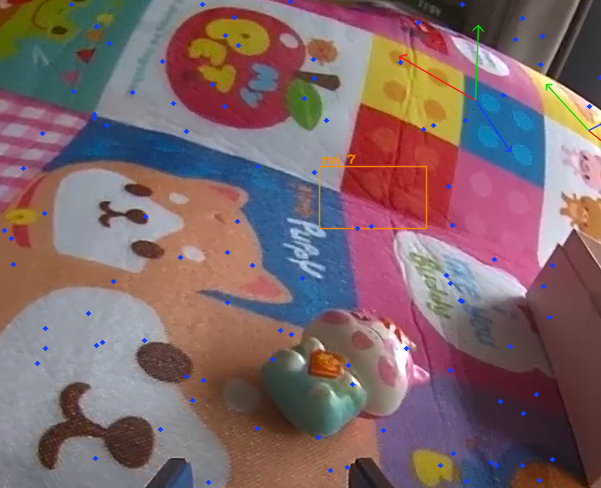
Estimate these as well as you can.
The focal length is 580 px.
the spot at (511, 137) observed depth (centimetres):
53.8
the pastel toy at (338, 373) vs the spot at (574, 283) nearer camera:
pastel toy at (338, 373)
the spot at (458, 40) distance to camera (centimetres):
60.8
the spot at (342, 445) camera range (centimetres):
21.9
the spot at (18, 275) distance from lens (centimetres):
23.5
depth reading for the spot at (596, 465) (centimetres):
25.7
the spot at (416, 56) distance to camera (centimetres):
53.9
